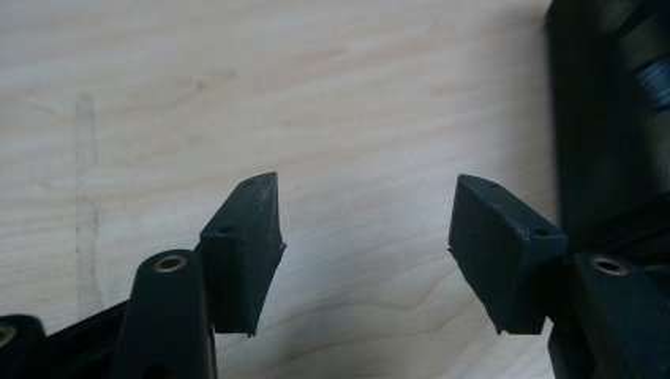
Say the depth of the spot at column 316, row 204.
16.0 cm.
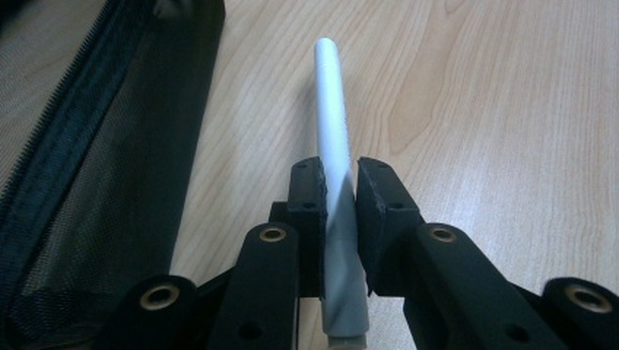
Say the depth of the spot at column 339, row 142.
12.4 cm.
